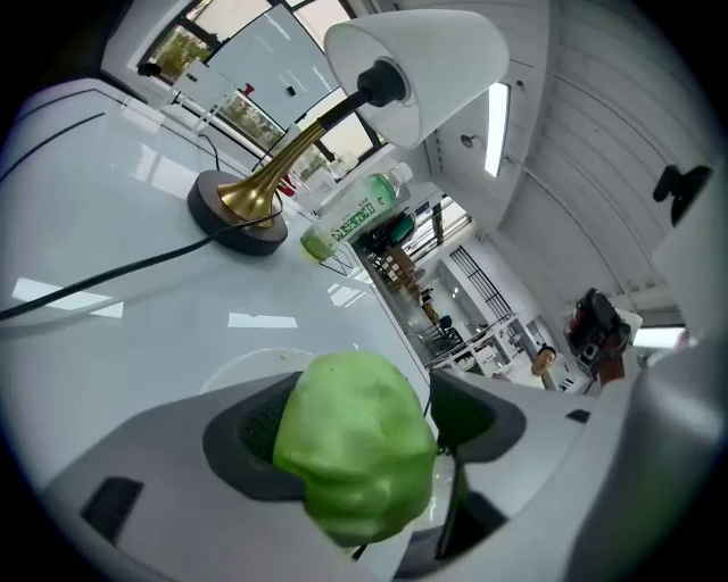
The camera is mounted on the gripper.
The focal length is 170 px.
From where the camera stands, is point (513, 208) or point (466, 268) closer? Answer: Point (513, 208)
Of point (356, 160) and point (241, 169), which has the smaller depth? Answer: Point (241, 169)
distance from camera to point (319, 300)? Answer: 0.24 m
